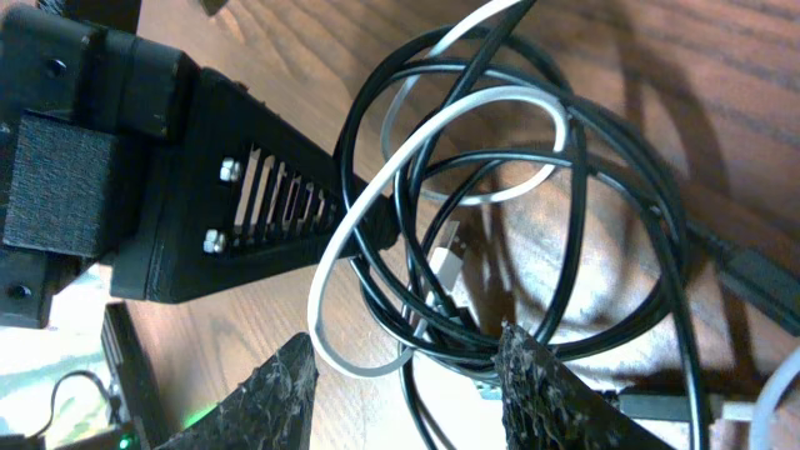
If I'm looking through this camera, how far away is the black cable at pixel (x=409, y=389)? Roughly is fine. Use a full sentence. The black cable at pixel (x=409, y=389) is at a depth of 0.19 m.
